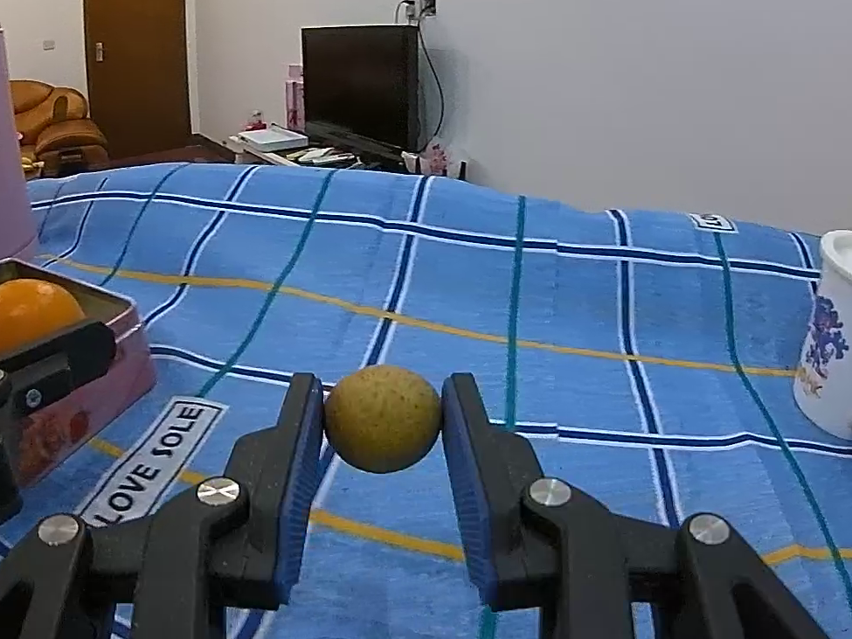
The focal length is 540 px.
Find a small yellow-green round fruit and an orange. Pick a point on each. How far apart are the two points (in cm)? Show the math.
Small yellow-green round fruit: pixel (383, 412), depth ≈ 11.2 cm
Orange: pixel (14, 313), depth ≈ 13.4 cm
Difference across the image ≈ 11.1 cm
Depth difference = 13.4 - 11.2 = 2.2 cm
Distance = √(difference across the image² + depth difference²) = √(11.1² + 2.2²) = 11.3 cm
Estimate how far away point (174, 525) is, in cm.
6.7
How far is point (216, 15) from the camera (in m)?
3.566
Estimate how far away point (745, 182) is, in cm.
102.0
